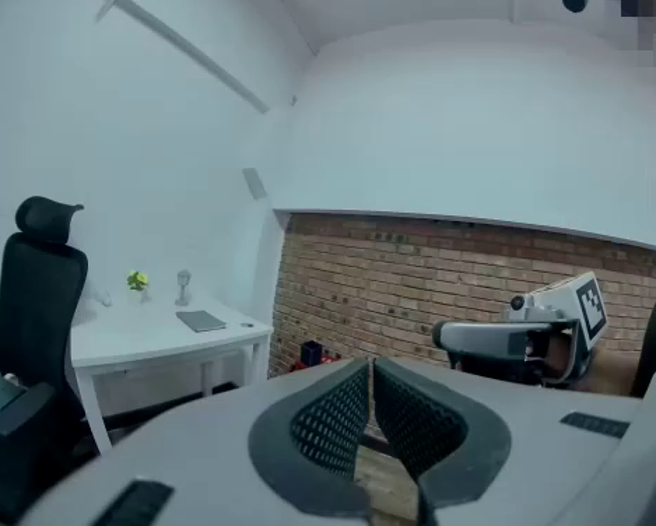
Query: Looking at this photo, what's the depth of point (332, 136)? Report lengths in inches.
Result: 48.9
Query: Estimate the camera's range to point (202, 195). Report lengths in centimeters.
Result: 116.6
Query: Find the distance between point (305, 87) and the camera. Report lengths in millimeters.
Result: 1460
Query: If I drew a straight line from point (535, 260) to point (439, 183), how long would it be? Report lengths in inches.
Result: 24.3
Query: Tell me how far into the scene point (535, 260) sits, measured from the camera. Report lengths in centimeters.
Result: 72.3
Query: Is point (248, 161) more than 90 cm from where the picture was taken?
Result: yep
